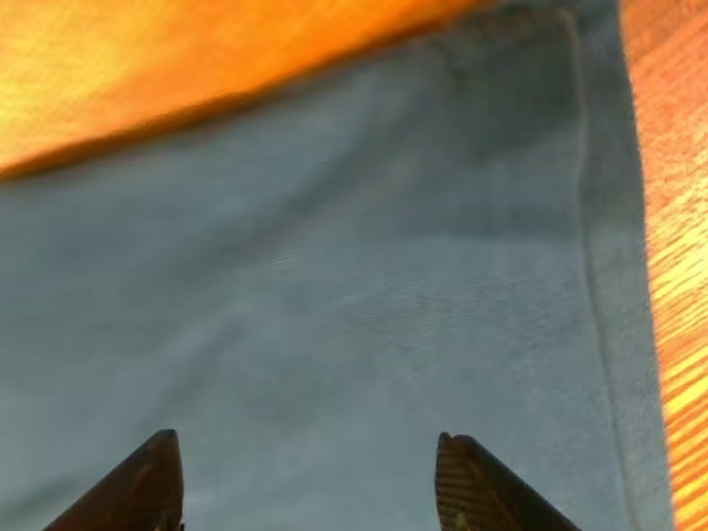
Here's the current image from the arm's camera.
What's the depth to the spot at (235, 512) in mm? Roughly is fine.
191 mm
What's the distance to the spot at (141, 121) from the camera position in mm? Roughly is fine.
151 mm
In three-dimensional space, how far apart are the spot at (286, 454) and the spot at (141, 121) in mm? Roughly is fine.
111 mm
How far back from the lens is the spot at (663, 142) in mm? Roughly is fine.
151 mm
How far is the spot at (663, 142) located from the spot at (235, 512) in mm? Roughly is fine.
171 mm
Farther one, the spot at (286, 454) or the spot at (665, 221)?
the spot at (286, 454)
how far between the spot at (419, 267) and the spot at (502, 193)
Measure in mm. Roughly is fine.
30 mm
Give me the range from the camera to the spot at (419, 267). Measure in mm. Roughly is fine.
163 mm
